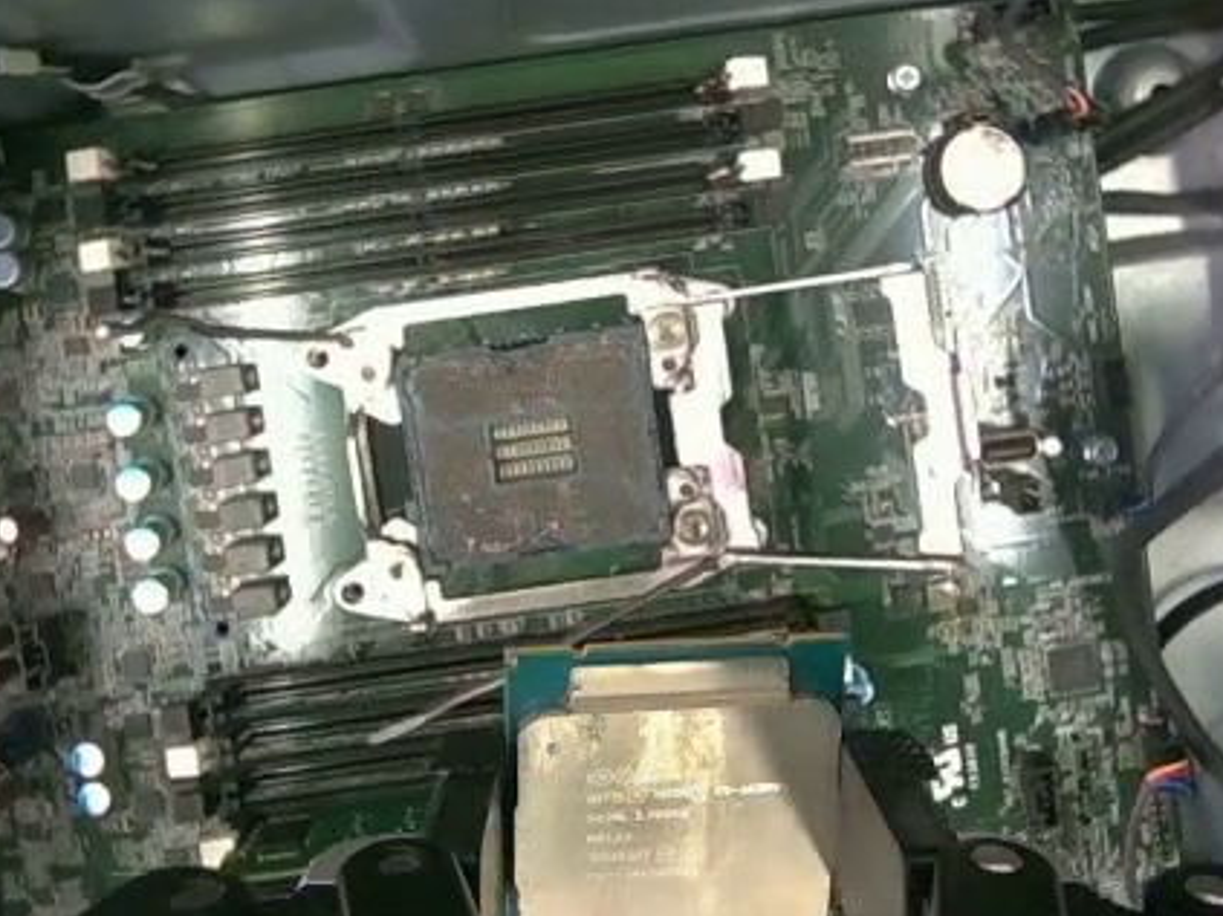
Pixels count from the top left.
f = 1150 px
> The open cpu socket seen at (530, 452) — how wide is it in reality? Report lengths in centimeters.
8.7 cm
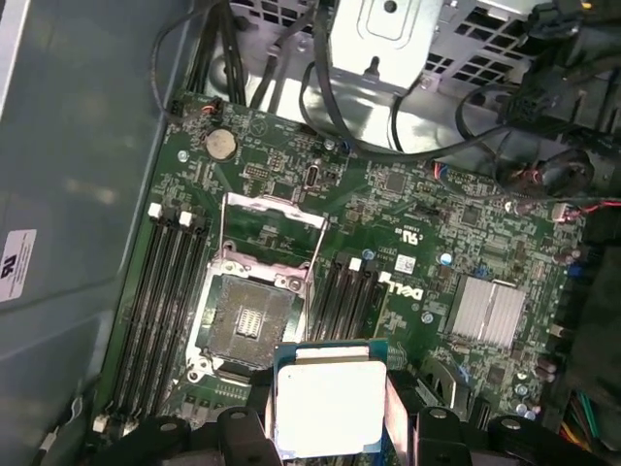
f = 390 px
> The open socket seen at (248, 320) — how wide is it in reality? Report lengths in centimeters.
7.5 cm
